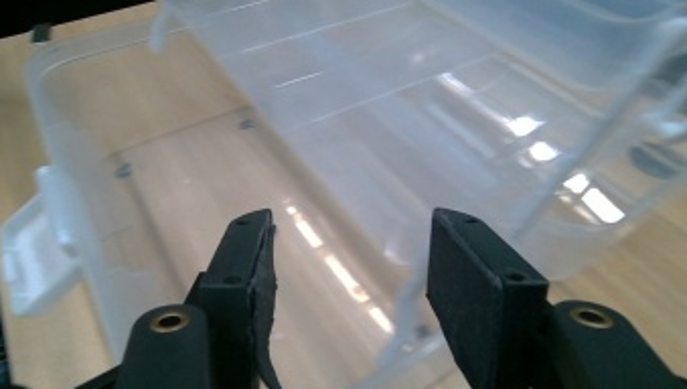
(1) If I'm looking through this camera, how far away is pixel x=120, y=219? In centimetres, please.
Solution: roughly 33.3cm
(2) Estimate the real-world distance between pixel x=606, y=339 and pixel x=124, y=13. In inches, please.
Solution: roughly 26.0in
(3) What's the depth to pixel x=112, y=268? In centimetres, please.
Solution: roughly 20.2cm
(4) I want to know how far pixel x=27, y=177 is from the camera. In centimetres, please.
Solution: roughly 35.7cm
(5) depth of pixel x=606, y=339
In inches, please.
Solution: roughly 2.6in
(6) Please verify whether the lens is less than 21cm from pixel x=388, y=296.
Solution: no
